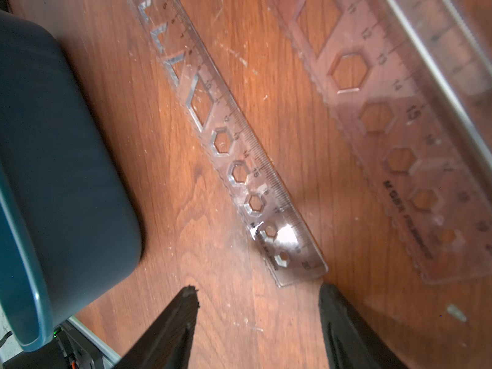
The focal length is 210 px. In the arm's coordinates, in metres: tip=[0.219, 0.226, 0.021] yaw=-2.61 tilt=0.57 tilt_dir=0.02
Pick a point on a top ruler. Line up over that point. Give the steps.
Top ruler: at (453, 151)
Going straight down, the gripper lands at: (276, 283)
Offset right in the image ≈ 0.060 m
Offset up in the image ≈ 0.065 m
Image right, in the arm's axes = (cos(yaw), sin(yaw)) = (cos(-2.61), sin(-2.61)) = (-0.862, -0.507)
Image up, in the arm's axes = (-sin(yaw), cos(yaw)) = (0.507, -0.862)
Move = offset right × image right + offset up × image up = 0.060 × (-0.862, -0.507) + 0.065 × (0.507, -0.862) = (-0.019, -0.086) m
New position = tip + move = (0.219, 0.226) + (-0.019, -0.086) = (0.200, 0.140) m
Length of the move = √((-0.019)² + (-0.086)²) = 0.088 m
Lined up before the move (within 0.02 m)? 0.088 ≥ 0.02, so no
